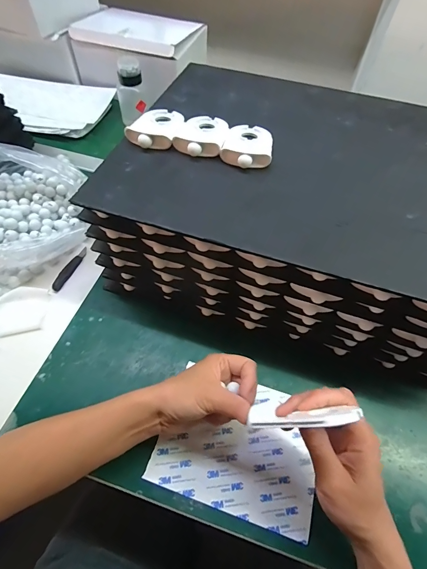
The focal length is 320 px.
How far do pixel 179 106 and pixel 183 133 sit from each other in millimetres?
73

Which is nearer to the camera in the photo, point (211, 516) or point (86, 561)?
point (211, 516)

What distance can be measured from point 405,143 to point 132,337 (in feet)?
1.431

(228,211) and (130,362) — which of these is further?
(130,362)

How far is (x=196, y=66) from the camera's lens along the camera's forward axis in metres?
0.511

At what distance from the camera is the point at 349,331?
1.215 ft

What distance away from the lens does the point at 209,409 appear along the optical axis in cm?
30.3

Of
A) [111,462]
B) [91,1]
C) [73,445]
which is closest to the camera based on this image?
[73,445]

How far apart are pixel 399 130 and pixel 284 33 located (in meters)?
1.547

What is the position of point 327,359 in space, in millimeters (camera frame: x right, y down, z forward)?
(147, 97, 410)

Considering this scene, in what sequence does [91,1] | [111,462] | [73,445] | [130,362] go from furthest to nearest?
1. [91,1]
2. [130,362]
3. [111,462]
4. [73,445]

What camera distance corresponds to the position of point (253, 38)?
5.532 feet

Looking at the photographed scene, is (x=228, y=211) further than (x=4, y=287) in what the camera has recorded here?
No

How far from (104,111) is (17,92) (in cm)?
19.9

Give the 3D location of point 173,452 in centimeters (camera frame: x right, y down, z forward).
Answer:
(-4.4, 18.4, 34.8)

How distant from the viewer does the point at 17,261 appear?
0.444m

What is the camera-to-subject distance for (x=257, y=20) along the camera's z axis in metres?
1.611

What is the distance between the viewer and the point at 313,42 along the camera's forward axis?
58.89 inches

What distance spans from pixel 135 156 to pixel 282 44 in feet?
5.544

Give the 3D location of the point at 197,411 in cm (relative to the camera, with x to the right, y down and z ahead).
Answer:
(-1.5, 12.0, 30.2)

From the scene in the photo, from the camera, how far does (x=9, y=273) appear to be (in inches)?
17.67

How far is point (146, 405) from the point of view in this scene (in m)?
0.311

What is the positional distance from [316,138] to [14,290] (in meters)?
0.454
